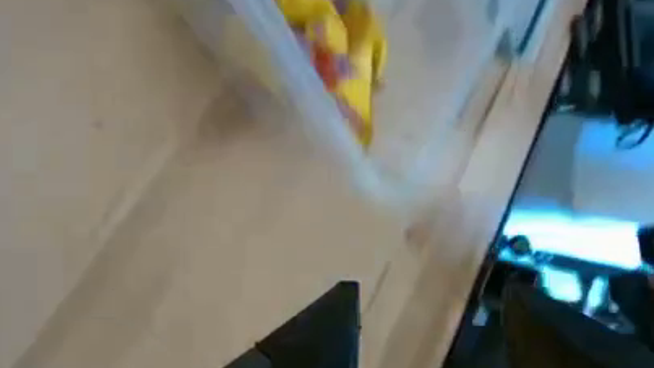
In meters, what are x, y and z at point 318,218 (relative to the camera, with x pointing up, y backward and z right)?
(-0.019, -0.289, -0.004)

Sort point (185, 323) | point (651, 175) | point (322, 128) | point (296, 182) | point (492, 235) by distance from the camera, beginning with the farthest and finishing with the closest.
point (651, 175), point (492, 235), point (296, 182), point (185, 323), point (322, 128)

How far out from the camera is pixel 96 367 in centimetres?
20.2

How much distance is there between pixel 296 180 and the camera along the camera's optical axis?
0.272m

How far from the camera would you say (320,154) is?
28.3cm

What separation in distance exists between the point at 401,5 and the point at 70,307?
0.788 ft

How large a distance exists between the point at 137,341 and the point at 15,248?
0.200 feet

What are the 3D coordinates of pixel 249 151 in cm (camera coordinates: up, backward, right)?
(1.5, -24.6, -3.5)

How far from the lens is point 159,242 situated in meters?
0.216

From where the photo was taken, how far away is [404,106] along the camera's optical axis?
0.339 meters

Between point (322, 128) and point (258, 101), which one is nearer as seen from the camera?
point (322, 128)

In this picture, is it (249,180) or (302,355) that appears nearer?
(302,355)

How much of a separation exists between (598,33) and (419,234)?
468 millimetres

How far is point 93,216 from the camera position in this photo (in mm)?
195

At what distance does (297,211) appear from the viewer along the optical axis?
0.905 ft

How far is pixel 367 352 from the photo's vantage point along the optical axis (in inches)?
13.48

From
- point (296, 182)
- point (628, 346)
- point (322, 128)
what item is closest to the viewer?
point (628, 346)

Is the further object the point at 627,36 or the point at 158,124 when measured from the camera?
the point at 627,36

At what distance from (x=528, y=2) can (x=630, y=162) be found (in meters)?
3.078

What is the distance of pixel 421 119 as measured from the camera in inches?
14.01

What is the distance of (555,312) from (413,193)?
282 millimetres

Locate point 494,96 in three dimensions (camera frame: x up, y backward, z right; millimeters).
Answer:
(75, -441, 143)

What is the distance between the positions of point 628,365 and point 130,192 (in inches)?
7.15
